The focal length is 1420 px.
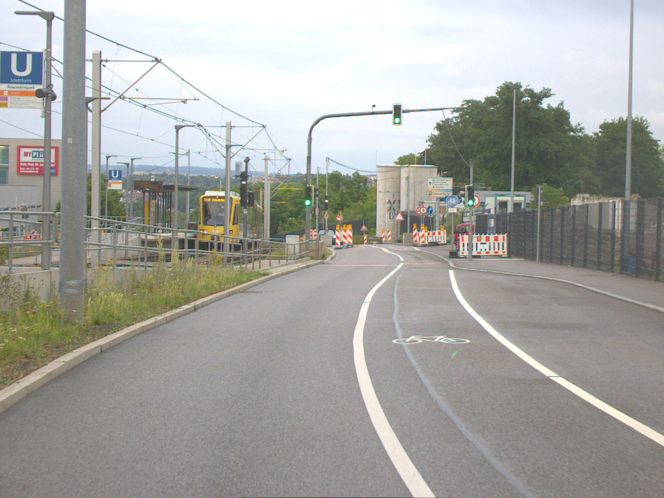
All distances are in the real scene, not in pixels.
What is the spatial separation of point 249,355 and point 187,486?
313 inches

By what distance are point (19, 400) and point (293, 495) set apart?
172 inches

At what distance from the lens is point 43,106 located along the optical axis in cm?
2282

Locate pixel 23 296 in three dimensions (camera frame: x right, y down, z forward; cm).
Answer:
(-406, 62, 1873)

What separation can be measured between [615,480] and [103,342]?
31.6 ft

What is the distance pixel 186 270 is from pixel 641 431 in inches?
779

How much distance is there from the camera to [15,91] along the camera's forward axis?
22879 mm

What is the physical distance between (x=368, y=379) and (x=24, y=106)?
1115 centimetres

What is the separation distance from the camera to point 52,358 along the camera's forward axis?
15.0 metres

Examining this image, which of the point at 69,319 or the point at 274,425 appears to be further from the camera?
the point at 69,319

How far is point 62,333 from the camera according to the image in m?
16.9

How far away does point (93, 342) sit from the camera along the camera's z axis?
1670 centimetres

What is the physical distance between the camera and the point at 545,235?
214ft

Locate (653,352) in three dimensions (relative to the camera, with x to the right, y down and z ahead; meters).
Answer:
(3.76, 1.21, 16.64)

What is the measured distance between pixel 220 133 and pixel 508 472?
71.7m

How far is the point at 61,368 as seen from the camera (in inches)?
552

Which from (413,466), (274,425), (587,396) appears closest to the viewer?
(413,466)

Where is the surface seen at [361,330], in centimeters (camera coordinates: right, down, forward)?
(42, 115, 2028)

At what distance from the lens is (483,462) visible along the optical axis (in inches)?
356

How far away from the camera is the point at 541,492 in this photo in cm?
808

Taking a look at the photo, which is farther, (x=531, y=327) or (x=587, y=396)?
(x=531, y=327)

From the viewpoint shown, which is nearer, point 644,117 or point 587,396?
point 587,396

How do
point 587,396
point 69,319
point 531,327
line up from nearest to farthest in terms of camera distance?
point 587,396
point 69,319
point 531,327
